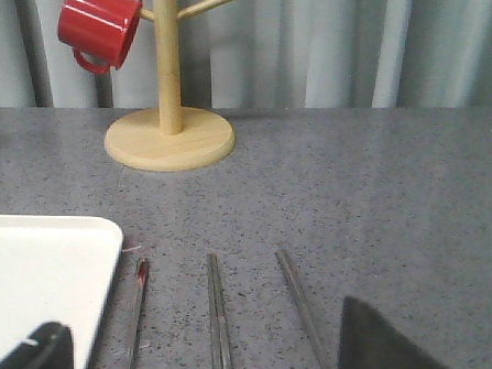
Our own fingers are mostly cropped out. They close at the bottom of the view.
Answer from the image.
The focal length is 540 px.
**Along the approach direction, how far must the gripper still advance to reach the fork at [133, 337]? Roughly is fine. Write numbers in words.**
nine inches

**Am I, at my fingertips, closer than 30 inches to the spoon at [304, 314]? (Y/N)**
Y

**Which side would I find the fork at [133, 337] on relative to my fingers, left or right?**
left

